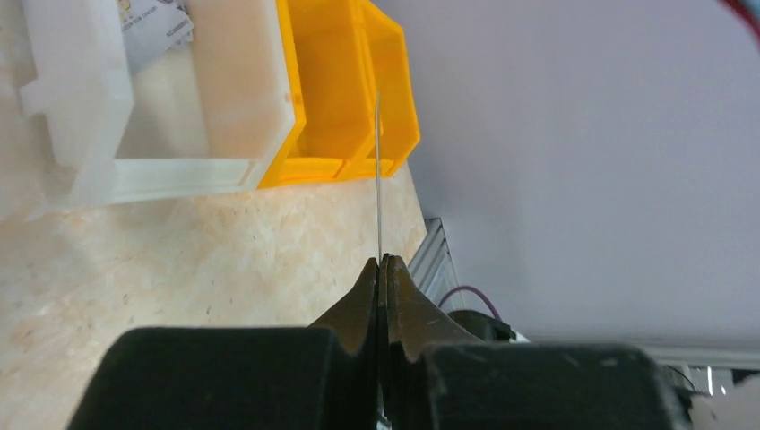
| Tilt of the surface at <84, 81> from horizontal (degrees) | 83 |
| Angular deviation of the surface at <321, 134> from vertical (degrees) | 1 |
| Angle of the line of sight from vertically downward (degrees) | 62 |
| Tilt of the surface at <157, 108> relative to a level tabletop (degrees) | 2 |
